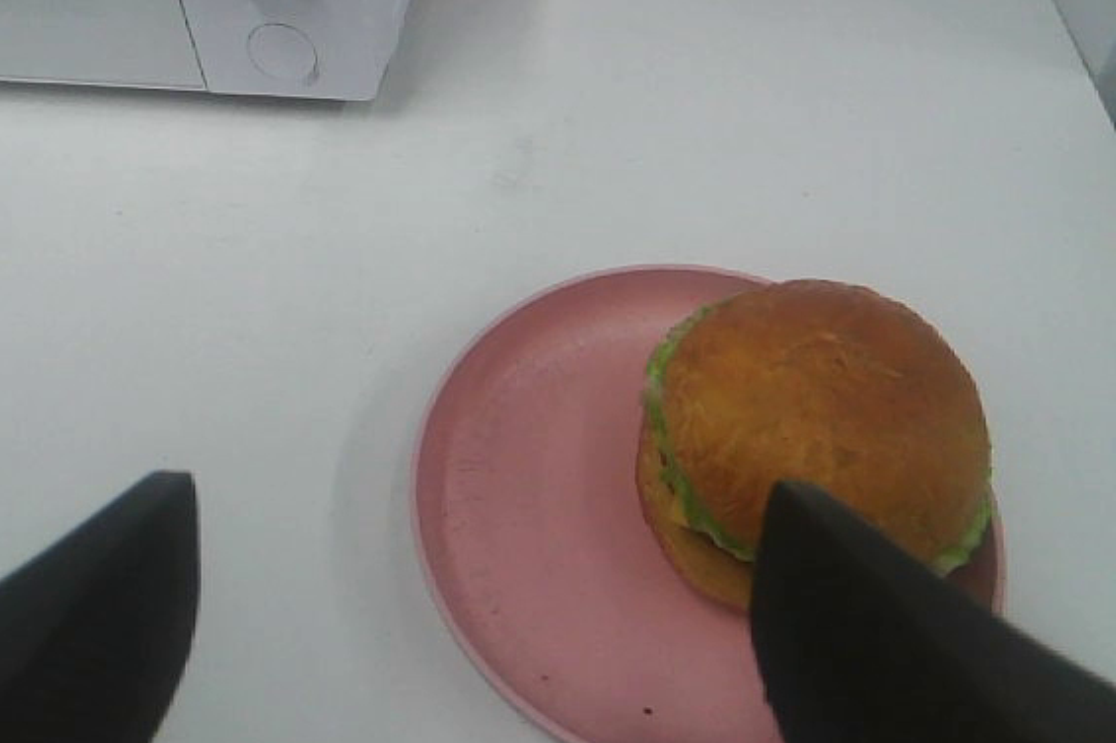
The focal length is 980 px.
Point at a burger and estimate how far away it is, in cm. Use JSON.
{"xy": [817, 406], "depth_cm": 28.0}
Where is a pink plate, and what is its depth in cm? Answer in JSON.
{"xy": [535, 527], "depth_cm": 36.7}
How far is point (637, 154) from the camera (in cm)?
50.8
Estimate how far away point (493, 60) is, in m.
0.563
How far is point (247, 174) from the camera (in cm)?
50.6
